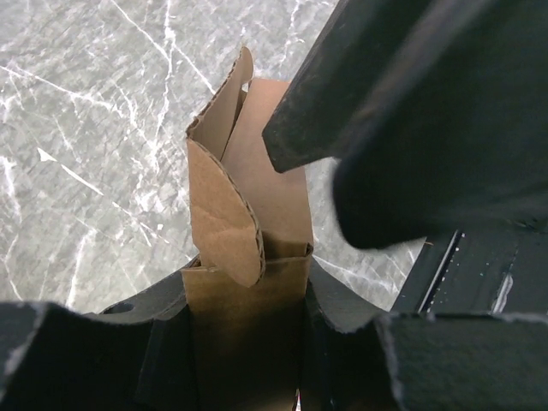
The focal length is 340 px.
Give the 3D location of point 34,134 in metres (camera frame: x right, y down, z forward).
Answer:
(-0.281, -0.086, 0.391)

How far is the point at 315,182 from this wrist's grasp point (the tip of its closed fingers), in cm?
26.2

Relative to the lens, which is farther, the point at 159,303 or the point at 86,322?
the point at 159,303

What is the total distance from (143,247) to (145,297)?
11.43 inches

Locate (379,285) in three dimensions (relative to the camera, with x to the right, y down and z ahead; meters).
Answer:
(0.116, 0.085, 0.364)

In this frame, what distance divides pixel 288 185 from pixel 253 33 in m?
0.45

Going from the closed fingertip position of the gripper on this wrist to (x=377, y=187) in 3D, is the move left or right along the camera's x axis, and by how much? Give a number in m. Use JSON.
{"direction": "right", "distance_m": 0.019}

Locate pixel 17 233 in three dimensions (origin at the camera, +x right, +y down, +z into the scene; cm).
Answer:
(-26.9, 2.7, 34.9)

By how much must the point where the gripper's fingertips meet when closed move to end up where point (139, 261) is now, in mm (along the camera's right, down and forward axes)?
(-133, 39, 201)

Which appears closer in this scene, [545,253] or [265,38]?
[545,253]

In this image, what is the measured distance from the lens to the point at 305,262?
8.7 centimetres

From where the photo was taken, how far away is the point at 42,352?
0.03 metres

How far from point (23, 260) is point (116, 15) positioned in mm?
350

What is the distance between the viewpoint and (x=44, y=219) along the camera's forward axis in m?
0.36

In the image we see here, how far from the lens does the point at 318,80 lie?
8.4cm

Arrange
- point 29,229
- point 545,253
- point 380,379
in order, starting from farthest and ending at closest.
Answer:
point 545,253, point 29,229, point 380,379

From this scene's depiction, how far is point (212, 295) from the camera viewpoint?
0.272 feet

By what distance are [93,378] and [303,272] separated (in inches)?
2.46

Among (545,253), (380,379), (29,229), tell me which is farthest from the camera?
(545,253)

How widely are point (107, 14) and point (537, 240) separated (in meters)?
0.63

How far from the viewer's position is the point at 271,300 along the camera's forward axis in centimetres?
8.5

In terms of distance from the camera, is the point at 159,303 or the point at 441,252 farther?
the point at 441,252

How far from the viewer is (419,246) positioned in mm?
386

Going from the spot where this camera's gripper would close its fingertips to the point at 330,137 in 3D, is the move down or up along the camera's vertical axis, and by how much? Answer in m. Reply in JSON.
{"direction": "up", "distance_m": 0.037}

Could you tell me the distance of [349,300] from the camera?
85 millimetres

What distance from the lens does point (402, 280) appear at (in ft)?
1.21

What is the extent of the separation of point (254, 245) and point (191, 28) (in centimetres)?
48.3
